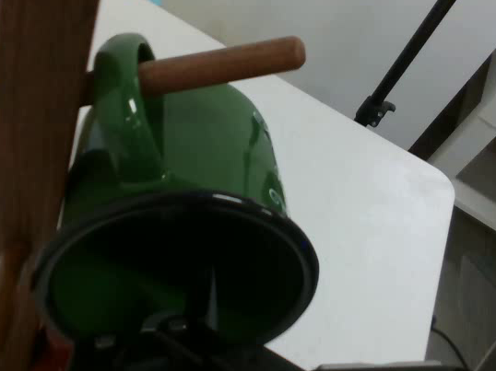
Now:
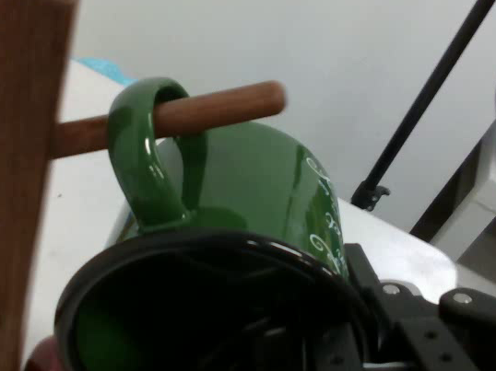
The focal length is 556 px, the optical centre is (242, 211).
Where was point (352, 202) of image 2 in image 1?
[356, 118]
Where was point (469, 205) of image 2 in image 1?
[473, 122]
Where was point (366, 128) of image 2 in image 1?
[375, 40]
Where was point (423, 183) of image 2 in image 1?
[429, 99]
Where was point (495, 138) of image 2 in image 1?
out of view
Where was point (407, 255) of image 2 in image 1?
[408, 176]
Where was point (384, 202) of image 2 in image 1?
[388, 118]
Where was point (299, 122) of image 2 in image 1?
[306, 32]
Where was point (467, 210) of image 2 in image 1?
[471, 127]
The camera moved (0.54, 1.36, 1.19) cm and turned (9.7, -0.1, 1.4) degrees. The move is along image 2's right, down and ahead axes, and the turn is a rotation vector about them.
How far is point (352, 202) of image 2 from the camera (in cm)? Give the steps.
Same point in image 1: (356, 118)
Lens distortion: small
Corrected for the turn = (356, 118) rotated by (-9.7, 0.1, -1.4) degrees = (354, 210)
Disparity in y = 210 - 202 = 8 px, too small to triangulate
Estimated depth: about 81.3 cm
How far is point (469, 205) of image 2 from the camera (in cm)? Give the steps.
Same point in image 1: (473, 122)
Lens distortion: small
Corrected for the turn = (473, 122) rotated by (-9.7, 0.1, -1.4) degrees = (470, 211)
Disparity in y = 211 - 205 = 6 px, too small to triangulate
Estimated depth: about 103.2 cm
